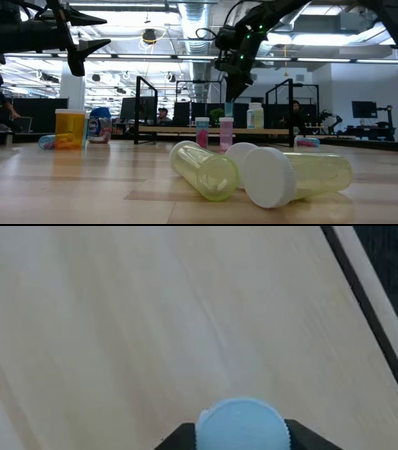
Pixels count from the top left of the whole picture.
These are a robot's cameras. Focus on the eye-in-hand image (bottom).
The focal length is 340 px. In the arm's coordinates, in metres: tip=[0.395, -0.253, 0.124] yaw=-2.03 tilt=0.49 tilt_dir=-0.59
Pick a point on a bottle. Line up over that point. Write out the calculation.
Bottle: at (242, 444)
Going straight down, the gripper lands at: (235, 437)
Error right in the picture ≈ 0.000 m
Error up in the picture ≈ -0.001 m
Picture right, in the arm's axes = (cos(yaw), sin(yaw)) = (cos(-2.03), sin(-2.03)) = (-0.443, -0.896)
Picture up, in the arm's axes = (-sin(yaw), cos(yaw)) = (0.896, -0.443)
Move = error right · picture right + error up · picture up = 0.000 · (-0.443, -0.896) + (-0.001) · (0.896, -0.443) = (-0.001, 0.000) m
New position = tip + move = (0.395, -0.253) + (-0.001, 0.000) = (0.394, -0.253) m
Length of the move = √((-0.001)² + 0.000²) = 0.001 m
Lined up before moving (within 0.02 m)? 0.001 < 0.02, so yes
